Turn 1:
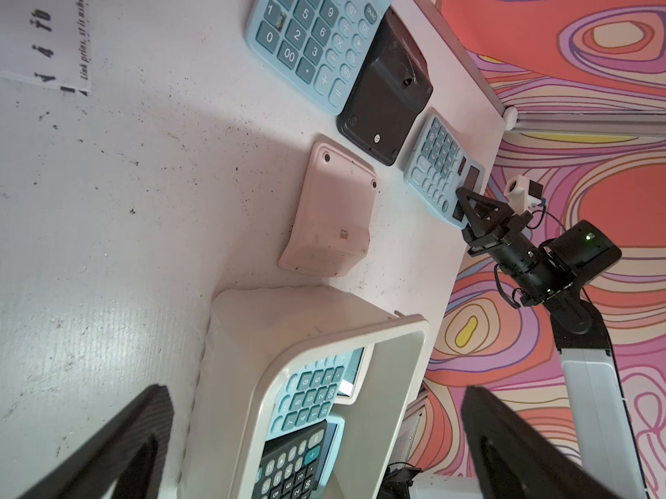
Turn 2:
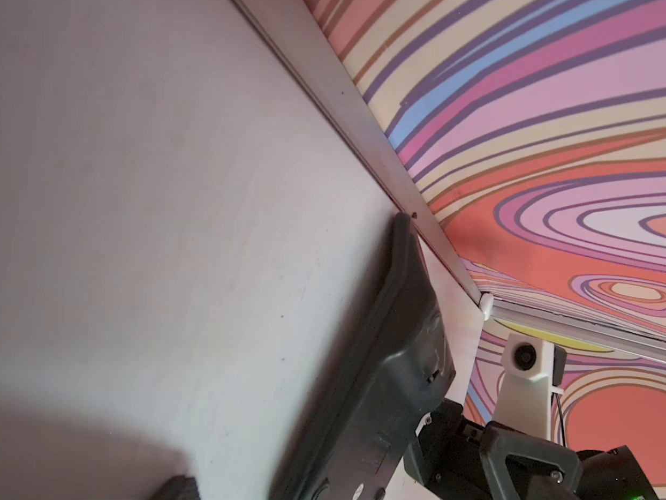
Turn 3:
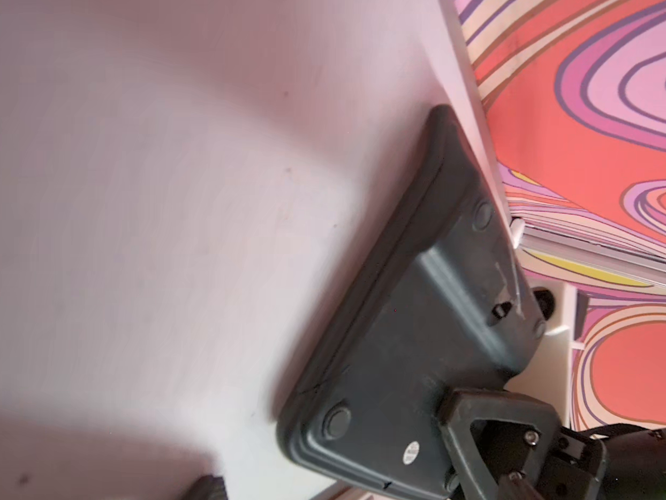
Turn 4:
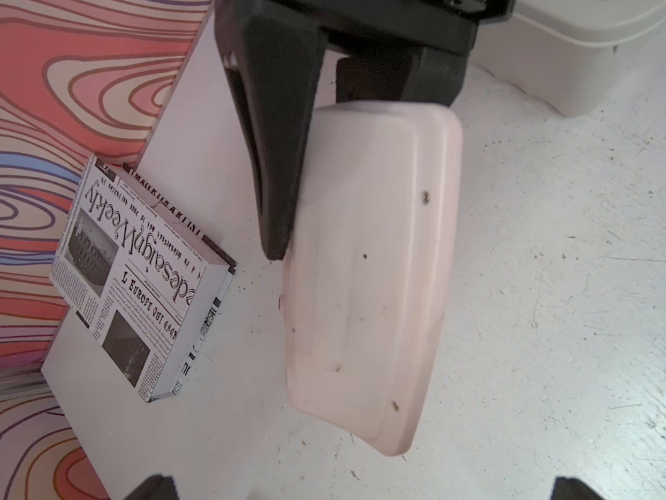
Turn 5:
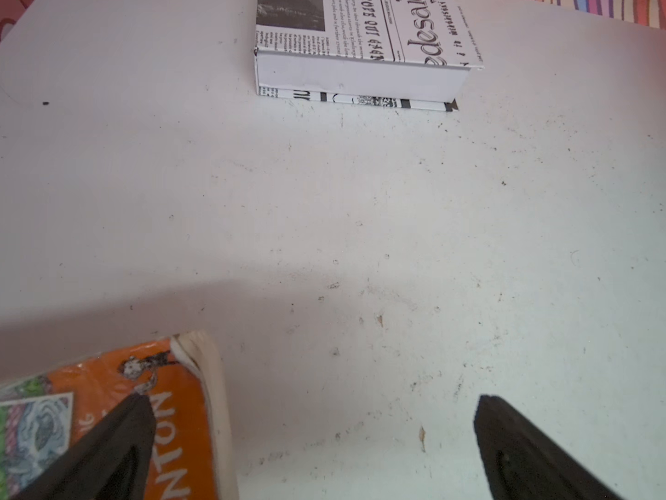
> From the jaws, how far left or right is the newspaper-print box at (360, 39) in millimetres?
22 right
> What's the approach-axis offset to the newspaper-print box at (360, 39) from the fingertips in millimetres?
215
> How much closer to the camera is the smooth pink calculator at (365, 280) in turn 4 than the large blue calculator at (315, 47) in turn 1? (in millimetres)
142
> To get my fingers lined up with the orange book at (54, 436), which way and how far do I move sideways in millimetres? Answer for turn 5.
86 left
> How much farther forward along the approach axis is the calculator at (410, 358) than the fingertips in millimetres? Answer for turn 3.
55
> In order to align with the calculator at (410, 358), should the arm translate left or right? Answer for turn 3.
right
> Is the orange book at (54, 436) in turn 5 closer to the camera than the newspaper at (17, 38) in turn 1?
Yes
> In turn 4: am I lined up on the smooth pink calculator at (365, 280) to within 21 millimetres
No
